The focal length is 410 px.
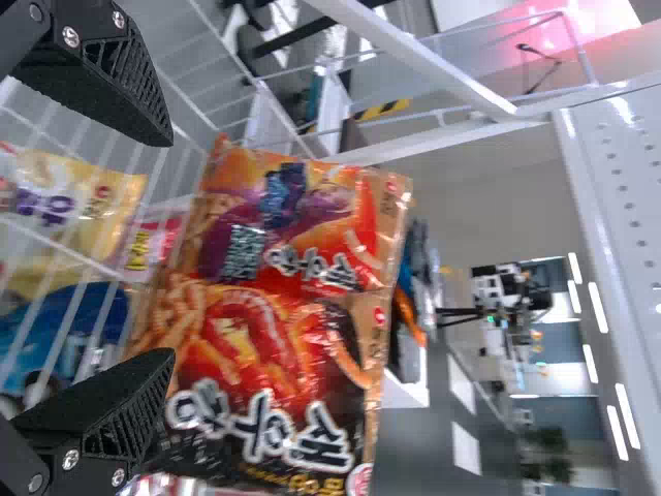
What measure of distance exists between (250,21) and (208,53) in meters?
0.500

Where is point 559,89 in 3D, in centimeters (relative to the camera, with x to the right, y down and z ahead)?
(95.1, -66.6, 171.3)

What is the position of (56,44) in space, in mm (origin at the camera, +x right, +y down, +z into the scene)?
(-60, -44, 87)

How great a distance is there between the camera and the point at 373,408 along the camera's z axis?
0.979 ft

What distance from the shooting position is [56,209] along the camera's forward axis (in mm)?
423

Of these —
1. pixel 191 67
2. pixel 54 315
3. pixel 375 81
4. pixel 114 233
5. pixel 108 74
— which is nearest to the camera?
pixel 108 74

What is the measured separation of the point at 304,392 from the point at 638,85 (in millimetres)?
371

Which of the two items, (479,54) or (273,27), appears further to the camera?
(273,27)

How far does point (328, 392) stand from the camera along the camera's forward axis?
0.959 ft

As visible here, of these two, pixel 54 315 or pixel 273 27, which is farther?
pixel 273 27

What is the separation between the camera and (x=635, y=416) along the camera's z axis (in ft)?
0.783

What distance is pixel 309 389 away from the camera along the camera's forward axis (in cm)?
29.1

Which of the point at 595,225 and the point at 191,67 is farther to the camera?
the point at 191,67

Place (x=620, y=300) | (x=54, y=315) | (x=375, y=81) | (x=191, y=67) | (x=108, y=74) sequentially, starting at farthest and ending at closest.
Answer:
(x=375, y=81), (x=191, y=67), (x=54, y=315), (x=620, y=300), (x=108, y=74)

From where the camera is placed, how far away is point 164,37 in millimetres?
1795

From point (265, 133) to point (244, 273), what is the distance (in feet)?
6.469

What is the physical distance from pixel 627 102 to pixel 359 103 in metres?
2.260

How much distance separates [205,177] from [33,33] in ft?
1.101

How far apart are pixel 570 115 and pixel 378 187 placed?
0.181m

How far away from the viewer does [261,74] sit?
238.4 cm

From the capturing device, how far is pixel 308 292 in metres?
0.352

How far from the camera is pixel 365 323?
31.9 cm

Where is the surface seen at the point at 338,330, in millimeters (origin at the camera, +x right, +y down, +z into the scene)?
(2, 64, 310)
